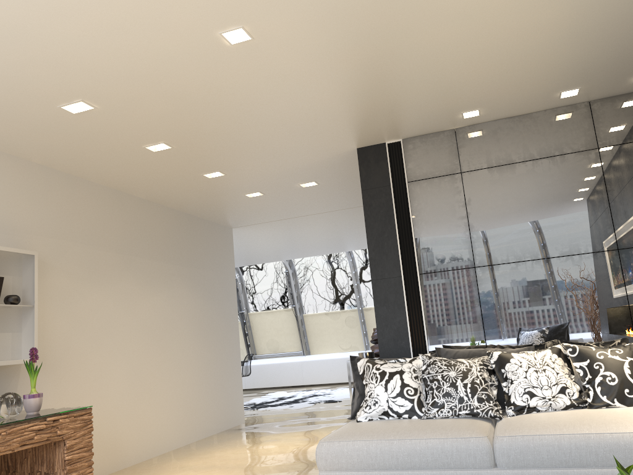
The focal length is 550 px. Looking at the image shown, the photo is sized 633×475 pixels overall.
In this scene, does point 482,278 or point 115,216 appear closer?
point 482,278

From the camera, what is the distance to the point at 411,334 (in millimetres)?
4974

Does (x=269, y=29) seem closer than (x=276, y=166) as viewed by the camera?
Yes

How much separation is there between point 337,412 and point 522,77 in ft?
18.6

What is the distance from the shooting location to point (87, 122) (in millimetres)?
4246

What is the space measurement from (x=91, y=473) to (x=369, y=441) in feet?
6.92

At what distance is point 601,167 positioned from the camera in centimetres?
464

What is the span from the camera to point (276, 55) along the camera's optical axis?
352cm

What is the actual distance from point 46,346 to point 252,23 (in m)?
3.39

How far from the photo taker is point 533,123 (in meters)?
4.88

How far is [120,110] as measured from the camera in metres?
4.10

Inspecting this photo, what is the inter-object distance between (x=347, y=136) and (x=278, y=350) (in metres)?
9.73

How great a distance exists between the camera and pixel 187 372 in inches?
267

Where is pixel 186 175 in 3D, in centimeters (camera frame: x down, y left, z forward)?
(-65, 136, 577)

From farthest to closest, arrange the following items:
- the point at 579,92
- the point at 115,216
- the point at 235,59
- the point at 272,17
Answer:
the point at 115,216 → the point at 579,92 → the point at 235,59 → the point at 272,17

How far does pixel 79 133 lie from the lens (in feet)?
14.6

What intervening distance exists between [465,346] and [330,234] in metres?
5.13

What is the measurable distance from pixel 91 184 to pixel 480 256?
3.92 metres

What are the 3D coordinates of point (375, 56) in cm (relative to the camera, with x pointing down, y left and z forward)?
(-120, -39, 365)

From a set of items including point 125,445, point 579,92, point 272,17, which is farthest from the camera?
point 125,445

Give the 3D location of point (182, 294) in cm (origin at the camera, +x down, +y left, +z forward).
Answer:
(72, 170, 694)

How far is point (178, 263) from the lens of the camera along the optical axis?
274 inches

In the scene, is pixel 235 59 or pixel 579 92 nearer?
pixel 235 59
